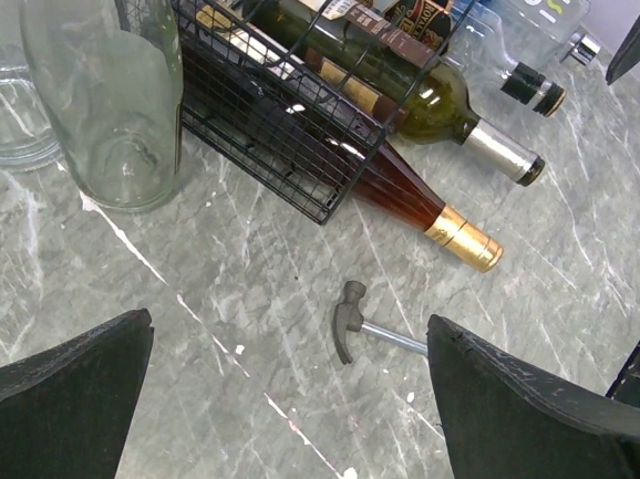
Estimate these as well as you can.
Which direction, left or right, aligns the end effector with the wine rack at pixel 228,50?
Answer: left
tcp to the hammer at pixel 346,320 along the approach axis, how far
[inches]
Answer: 4.9 in
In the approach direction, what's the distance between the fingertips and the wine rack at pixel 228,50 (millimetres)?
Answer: 260 mm
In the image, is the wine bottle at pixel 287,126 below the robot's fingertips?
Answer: no
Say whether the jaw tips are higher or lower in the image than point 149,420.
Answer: higher
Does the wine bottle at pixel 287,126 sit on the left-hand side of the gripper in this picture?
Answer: yes
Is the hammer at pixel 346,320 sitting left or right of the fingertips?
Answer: right
